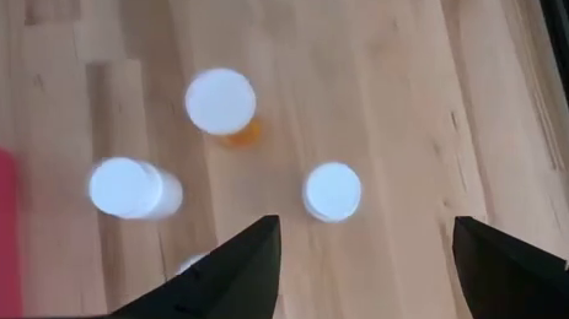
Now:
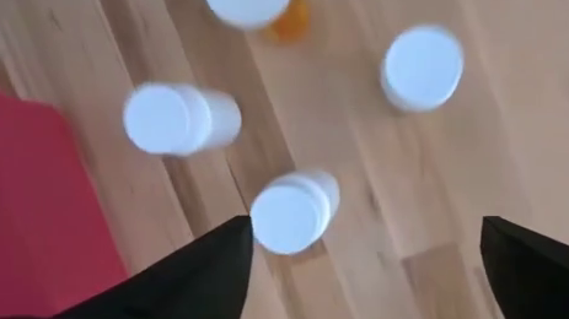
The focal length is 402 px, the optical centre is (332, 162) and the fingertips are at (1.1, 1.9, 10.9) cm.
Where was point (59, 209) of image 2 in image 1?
out of view
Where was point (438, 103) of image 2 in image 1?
[341, 218]
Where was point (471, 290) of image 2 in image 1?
out of view
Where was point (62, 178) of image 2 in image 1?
out of view
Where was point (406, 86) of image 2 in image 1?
[318, 202]
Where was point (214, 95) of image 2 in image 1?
[166, 176]
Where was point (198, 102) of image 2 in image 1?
[155, 180]
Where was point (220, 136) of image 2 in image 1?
[162, 211]
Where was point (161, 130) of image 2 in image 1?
[119, 195]
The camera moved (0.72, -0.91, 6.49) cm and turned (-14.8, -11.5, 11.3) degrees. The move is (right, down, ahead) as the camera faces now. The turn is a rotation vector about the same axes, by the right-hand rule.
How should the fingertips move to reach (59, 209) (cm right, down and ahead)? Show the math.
In image 1: out of view, so can't triangulate
Estimated depth ≈ 25.0 cm
Right of the camera ≈ -17.2 cm
Down from the camera ≈ 3.0 cm
Offset = (right, down, depth) - fingertips = (-17.2, 3.0, 25.0) - (1.1, 1.9, 10.9) = (-18.3, 1.1, 14.1) cm
Between the fingers? no
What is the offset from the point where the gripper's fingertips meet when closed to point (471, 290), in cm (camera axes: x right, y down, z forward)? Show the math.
In image 1: out of view, so can't triangulate
Estimated depth ≈ 26.1 cm
Right of the camera = (x - centre x) × depth / focal length = (471 - 332) × 26.1 / 402 = 9.0 cm
Down from the camera = (y - centre y) × depth / focal length = (290 - 162) × 26.1 / 402 = 8.3 cm
Offset = (right, down, depth) - fingertips = (9.0, 8.3, 26.1) - (1.1, 1.9, 10.9) = (7.9, 6.4, 15.2) cm
Between the fingers? no
